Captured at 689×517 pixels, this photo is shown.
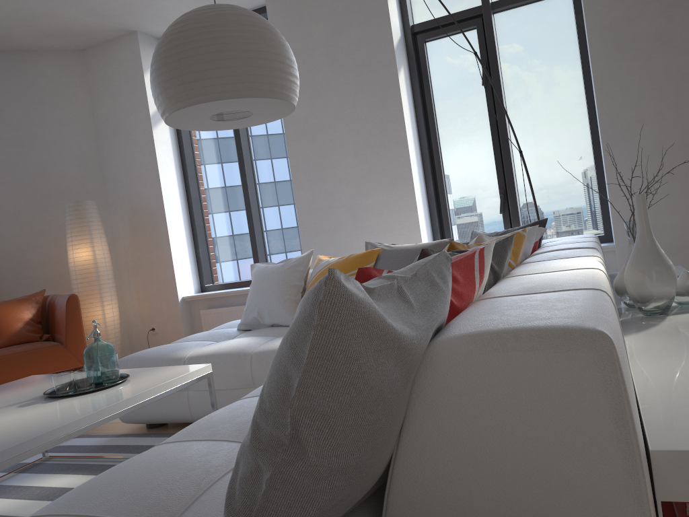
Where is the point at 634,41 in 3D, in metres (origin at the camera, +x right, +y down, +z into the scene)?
(1.86, -1.39, 3.81)

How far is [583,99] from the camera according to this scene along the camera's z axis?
438 cm

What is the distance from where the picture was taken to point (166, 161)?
544 cm

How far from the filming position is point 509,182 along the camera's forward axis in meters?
4.51

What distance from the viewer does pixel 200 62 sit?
216 cm

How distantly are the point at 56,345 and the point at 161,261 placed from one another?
1.32 m

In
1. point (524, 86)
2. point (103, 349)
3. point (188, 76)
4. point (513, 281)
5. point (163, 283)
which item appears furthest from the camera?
point (163, 283)

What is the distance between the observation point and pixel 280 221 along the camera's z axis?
17.8 feet

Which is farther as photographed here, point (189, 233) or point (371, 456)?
point (189, 233)

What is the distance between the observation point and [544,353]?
2.71ft

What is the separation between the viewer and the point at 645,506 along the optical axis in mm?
802

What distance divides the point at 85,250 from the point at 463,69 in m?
3.44

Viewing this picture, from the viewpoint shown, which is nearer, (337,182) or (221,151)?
(337,182)

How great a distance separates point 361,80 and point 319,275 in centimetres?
179

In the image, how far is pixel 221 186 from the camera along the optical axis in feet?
18.5

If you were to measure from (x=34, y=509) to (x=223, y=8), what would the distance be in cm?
209

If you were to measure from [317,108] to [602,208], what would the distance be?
2253 mm

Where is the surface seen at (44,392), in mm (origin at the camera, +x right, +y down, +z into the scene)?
(-1205, 538, 2392)

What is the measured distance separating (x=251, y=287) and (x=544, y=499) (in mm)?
3059

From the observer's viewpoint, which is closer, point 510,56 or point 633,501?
point 633,501

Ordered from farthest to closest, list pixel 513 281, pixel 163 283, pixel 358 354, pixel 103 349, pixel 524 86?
pixel 163 283
pixel 524 86
pixel 103 349
pixel 513 281
pixel 358 354

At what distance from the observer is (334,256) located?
4.74m

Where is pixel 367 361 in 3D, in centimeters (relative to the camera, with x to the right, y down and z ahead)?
(3, 13, 76)
